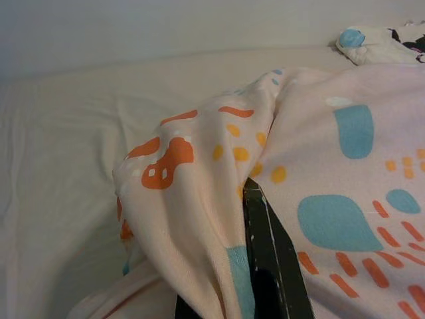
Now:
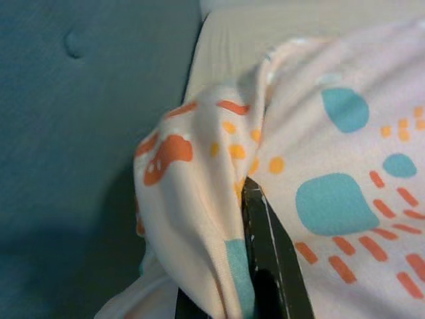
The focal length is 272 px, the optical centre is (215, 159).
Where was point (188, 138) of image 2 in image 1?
moved
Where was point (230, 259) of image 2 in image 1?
moved
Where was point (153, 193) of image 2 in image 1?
moved
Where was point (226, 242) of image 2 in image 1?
moved
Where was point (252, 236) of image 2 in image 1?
on the gripper
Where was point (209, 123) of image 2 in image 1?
moved
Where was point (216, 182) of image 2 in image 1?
moved
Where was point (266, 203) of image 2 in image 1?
on the gripper
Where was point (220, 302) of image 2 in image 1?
moved
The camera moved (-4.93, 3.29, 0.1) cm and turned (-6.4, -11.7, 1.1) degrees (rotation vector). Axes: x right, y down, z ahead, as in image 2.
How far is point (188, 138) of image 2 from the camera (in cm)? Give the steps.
In image 1: it moved, so can't triangulate
Depth ≈ 10.0 cm
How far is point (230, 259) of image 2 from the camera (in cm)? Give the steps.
In image 1: it moved, so can't triangulate
Depth ≈ 6.8 cm
